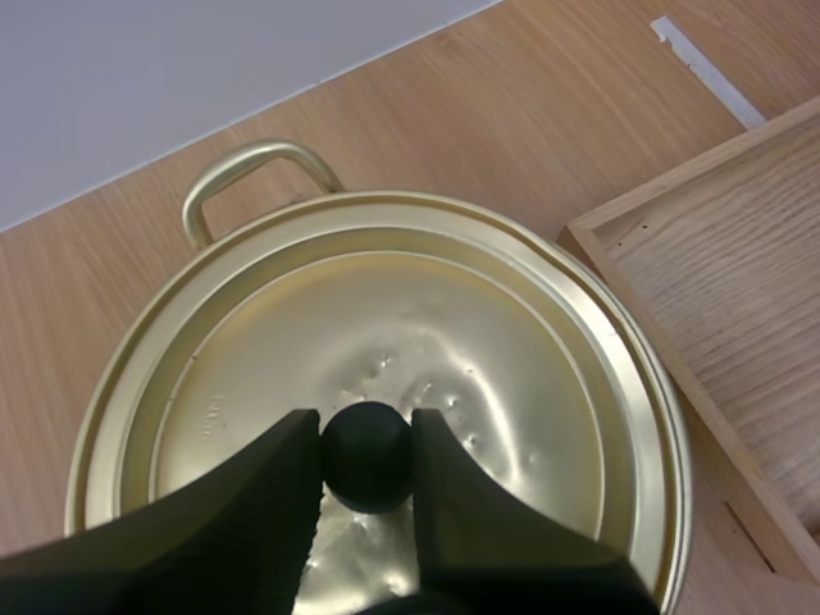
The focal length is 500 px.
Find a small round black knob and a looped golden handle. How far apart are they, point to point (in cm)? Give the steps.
Small round black knob: at (369, 459), depth ≈ 12.0 cm
Looped golden handle: at (249, 155), depth ≈ 15.7 cm
Offset in the image plane ≈ 9.4 cm
Depth offset = 15.7 - 12.0 = 3.7 cm
Straight-line distance = √(offset in the image plane² + depth offset²) = √(9.4² + 3.7²) = 10.1 cm
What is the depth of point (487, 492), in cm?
7.8
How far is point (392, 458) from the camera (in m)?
0.121
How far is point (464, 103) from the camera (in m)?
0.270
